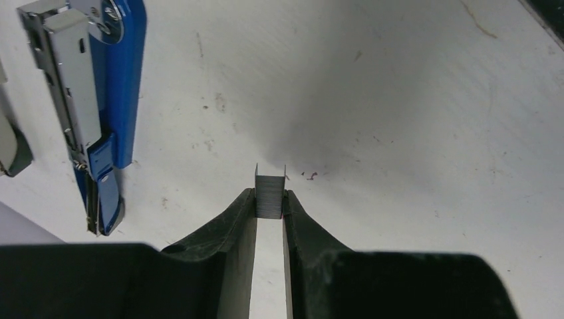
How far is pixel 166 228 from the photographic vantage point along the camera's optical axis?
30.0 cm

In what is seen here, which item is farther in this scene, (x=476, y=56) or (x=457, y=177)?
(x=457, y=177)

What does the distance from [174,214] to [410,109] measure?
0.741 feet

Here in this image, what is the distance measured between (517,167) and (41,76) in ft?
0.91

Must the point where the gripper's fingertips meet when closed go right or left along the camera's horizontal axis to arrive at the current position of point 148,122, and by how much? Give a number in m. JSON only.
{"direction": "left", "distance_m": 0.080}

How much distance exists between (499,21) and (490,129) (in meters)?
0.04

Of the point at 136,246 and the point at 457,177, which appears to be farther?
the point at 457,177

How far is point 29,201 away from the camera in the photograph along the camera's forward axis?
1.494 feet

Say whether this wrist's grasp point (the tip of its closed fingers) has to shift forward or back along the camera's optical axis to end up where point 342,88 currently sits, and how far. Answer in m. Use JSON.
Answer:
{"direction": "back", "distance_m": 0.033}

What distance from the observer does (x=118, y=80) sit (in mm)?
151

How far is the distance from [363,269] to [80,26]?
0.14 meters

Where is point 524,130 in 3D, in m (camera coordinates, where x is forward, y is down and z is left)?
(0.101, -0.012, -0.087)

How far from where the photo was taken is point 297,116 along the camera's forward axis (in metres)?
0.14

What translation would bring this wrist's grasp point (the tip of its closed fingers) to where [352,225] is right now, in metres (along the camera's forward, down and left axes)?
(0.027, 0.021, -0.049)

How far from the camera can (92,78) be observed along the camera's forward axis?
0.14 metres

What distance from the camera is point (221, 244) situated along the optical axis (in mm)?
77

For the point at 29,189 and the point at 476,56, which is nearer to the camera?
the point at 476,56

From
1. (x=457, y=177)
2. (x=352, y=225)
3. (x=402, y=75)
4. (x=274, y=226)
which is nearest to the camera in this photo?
(x=402, y=75)

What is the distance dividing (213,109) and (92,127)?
0.08 m

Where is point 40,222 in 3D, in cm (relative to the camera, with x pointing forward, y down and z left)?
(52.4, 10.9, 44.1)

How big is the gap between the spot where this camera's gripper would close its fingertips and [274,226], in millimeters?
70

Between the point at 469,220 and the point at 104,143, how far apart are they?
8.48 inches

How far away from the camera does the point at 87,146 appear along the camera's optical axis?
0.18 m

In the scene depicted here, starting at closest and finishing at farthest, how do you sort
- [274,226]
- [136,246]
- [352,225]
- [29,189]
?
[136,246] < [352,225] < [274,226] < [29,189]

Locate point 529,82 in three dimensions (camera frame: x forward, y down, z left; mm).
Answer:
(91, -26, -80)

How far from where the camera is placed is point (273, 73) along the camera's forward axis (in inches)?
4.91

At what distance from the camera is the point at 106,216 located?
275 mm
